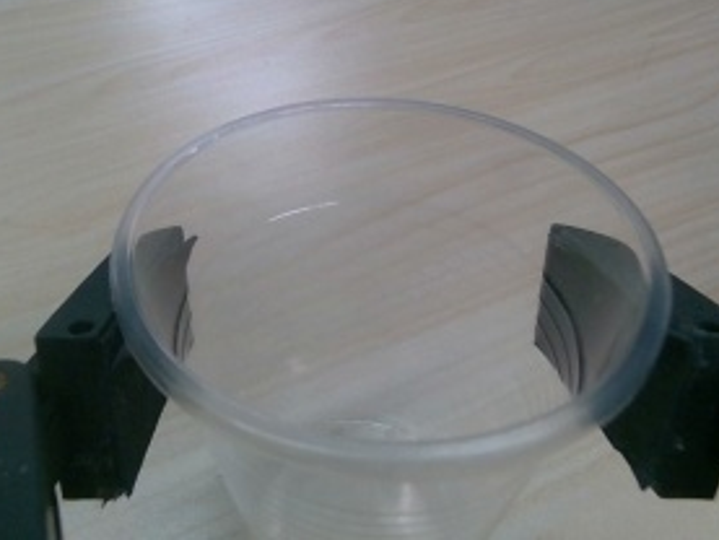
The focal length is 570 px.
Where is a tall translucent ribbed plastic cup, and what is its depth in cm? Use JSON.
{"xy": [341, 312], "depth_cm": 16.4}
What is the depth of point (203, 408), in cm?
6.4
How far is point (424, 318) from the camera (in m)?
0.173
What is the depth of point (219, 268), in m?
0.118
